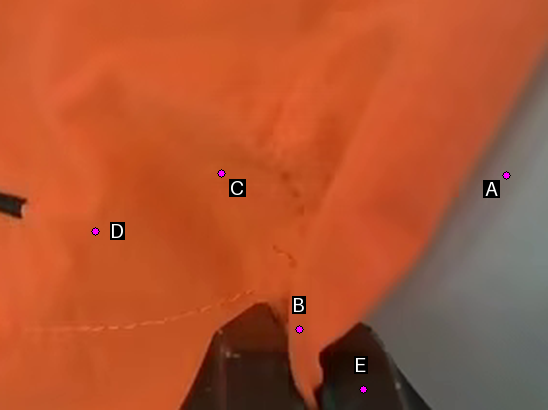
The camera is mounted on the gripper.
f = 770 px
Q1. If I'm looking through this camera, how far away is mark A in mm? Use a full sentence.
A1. The z-distance from the camera to mark A is 93 millimeters.

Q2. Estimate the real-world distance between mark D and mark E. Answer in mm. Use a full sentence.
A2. The direct distance between mark D and mark E works out to 47 millimeters.

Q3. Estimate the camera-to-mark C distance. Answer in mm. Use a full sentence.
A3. Mark C has a depth from the camera of 97 millimeters.

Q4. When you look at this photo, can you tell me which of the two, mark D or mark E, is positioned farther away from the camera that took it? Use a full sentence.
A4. Depth comparison of mark D and mark E: the farther is mark D.

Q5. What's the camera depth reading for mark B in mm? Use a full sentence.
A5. From the viewpoint of this photo, mark B is 77 millimeters away.

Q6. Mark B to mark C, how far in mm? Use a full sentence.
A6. Measured in 3D, the distance from mark B to mark C is 28 millimeters.

